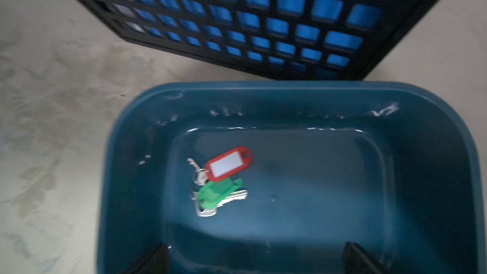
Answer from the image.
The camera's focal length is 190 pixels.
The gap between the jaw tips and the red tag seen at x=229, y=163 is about 10.3 cm.
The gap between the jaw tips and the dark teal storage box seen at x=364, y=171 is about 13.8 cm.
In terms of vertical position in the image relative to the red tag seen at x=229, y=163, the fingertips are further down.
